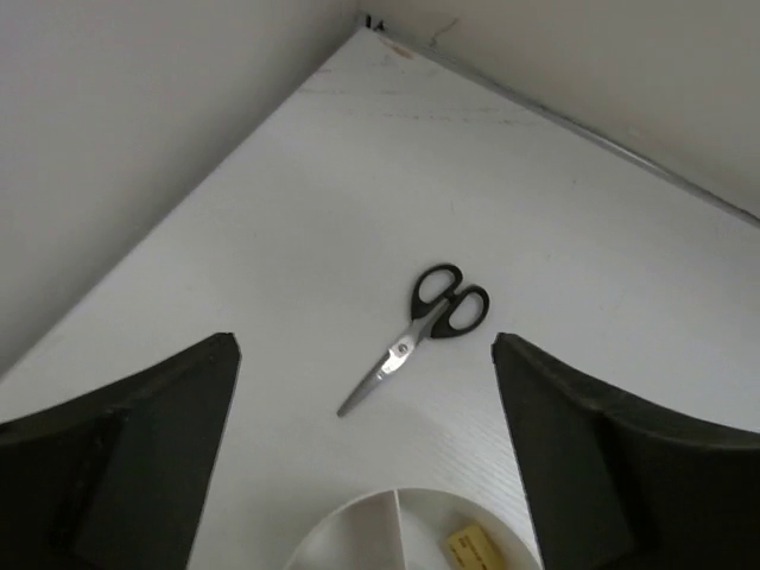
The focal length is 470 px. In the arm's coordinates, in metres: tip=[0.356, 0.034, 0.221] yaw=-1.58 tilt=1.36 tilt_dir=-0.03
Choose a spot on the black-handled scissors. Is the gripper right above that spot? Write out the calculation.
Black-handled scissors: at (431, 315)
Spot straight below the gripper: (347, 445)
Offset right in the image ≈ 0.066 m
Offset up in the image ≈ 0.104 m
Image right, in the arm's axes = (cos(yaw), sin(yaw)) = (cos(-1.58), sin(-1.58)) = (-0.009, -1.000)
Image up, in the arm's axes = (-sin(yaw), cos(yaw)) = (1.000, -0.009)
Move = offset right * image right + offset up * image up = 0.066 * (-0.009, -1.000) + 0.104 * (1.000, -0.009) = (0.103, -0.067) m
Target = tip + move = (0.356, 0.034) + (0.103, -0.067) = (0.459, -0.033) m
Length of the move = sqrt(0.103^2 + (-0.067)^2) = 0.123 m
Lined up (within 0.02 m)? 0.123 >= 0.02, so no
